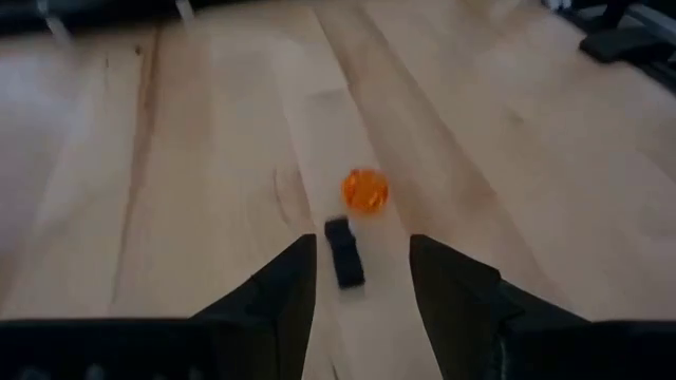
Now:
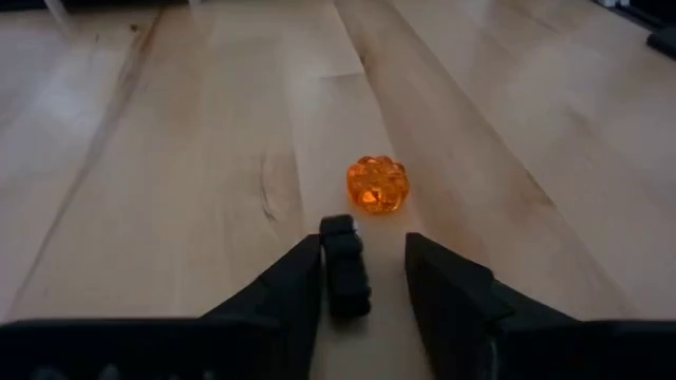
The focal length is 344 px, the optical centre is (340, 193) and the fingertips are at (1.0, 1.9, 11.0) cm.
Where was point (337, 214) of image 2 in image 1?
[336, 216]
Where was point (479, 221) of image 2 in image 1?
[442, 213]
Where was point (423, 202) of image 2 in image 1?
[400, 200]
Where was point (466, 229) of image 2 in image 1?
[432, 220]
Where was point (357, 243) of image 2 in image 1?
[352, 237]
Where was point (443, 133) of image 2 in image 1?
[413, 140]
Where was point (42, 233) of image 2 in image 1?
[116, 244]
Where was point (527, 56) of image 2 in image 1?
[482, 61]
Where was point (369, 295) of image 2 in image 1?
[363, 272]
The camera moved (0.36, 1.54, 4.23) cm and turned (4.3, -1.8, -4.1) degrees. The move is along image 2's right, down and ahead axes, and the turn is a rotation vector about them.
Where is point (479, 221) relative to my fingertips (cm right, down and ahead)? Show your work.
Same point in image 1: (442, 213)
Lens distortion: small
Corrected for the turn = (442, 213) rotated by (-4.3, 1.8, 4.1) degrees = (452, 247)
Parallax in x = 452 - 479 = -27 px
Pixels from centre = 452 - 340 = 112 px
Depth = (focal length * move right - pixels from centre * move ahead) / parallax = (344 * 0.36 - 112 * 4.23) / (-27) = (123.84 - 473.76) / (-27) = -349.92 / (-27) = 13.0 cm
Right of the camera = (x - centre x) * depth / focal length = (479 - 340) * 13.0 / 344 = 5.3 cm
Down from the camera = (y - centre y) * depth / focal length = (221 - 193) * 13.0 / 344 = 1.1 cm
From the fingertips = (right, down, depth) - fingertips = (5.3, 1.1, 13.0) - (1.0, 1.9, 11.0) = (4.3, -0.8, 2.0) cm
Between the fingers? no
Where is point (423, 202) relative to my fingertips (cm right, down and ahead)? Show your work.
Same point in image 1: (400, 200)
Lens distortion: small
Corrected for the turn = (400, 200) rotated by (-4.3, 1.8, 4.1) degrees = (410, 231)
Parallax in y = 231 - 202 = 29 px
Pixels from centre = 231 - 193 = 38 px
Depth = (focal length * move down - pixels from centre * move ahead) / parallax = (344 * 1.54 - 38 * 4.23) / 29 = (529.76 - 160.74) / 29 = 369.02 / 29 = 12.7 cm
Right of the camera = (x - centre x) * depth / focal length = (423 - 340) * 12.7 / 344 = 3.1 cm
Down from the camera = (y - centre y) * depth / focal length = (202 - 193) * 12.7 / 344 = 0.3 cm
From the fingertips = (right, down, depth) - fingertips = (3.1, 0.3, 12.7) - (1.0, 1.9, 11.0) = (2.1, -1.6, 1.7) cm
Between the fingers? no
